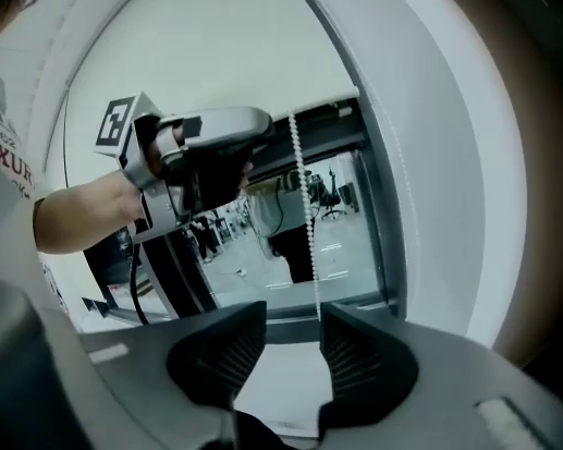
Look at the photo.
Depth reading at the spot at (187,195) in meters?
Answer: ~0.162 metres
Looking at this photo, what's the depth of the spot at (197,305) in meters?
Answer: ~0.729 metres
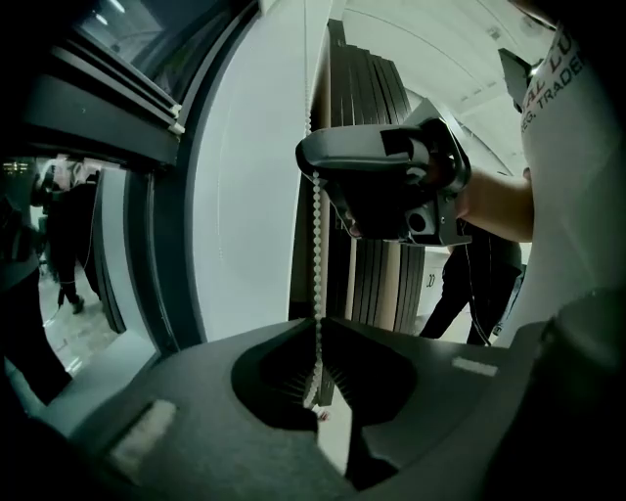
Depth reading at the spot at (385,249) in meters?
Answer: ~0.495 metres
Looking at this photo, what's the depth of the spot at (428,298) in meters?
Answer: ~1.210 metres
